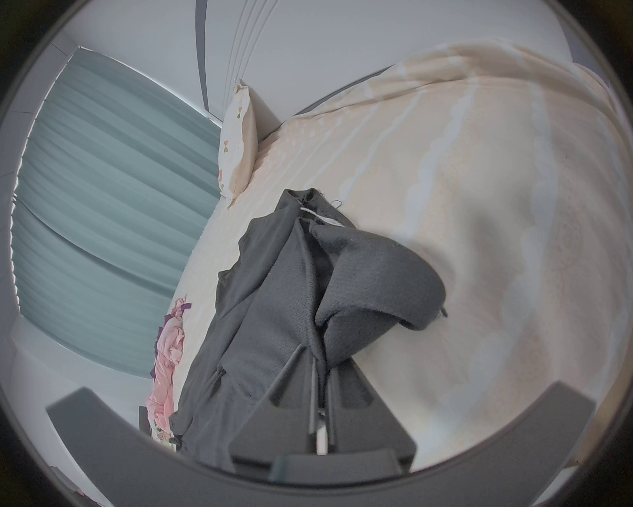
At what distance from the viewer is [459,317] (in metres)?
0.063

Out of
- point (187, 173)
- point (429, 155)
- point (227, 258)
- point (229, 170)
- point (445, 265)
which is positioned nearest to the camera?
point (445, 265)

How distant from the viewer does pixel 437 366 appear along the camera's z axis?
6.0 centimetres

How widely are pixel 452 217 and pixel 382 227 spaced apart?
1.86 inches

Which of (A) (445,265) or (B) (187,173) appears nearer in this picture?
(A) (445,265)

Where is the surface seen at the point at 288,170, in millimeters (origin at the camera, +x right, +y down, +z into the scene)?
(-54, -165, 321)

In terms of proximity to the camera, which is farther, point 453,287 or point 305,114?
point 305,114

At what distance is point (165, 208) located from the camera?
3.638ft

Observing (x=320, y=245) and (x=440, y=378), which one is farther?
(x=320, y=245)

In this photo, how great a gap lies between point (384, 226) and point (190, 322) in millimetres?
515

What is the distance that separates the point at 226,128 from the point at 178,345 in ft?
2.388

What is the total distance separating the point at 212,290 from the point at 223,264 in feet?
0.209

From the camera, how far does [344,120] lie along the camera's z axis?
0.266m

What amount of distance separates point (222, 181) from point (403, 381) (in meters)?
0.705

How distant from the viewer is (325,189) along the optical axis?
0.191 metres

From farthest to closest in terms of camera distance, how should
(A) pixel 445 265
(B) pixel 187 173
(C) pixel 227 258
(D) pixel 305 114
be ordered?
(B) pixel 187 173, (D) pixel 305 114, (C) pixel 227 258, (A) pixel 445 265

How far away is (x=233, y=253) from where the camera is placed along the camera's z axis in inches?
12.47

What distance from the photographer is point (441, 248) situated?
0.082 meters

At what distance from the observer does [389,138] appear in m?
0.155

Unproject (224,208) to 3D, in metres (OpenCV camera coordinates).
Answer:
(-0.379, -0.185, 0.646)

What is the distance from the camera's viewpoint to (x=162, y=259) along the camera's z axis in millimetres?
1207

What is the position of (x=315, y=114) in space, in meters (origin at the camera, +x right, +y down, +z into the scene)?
(-0.001, -0.341, 0.349)

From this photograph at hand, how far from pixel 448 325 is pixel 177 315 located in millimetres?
755
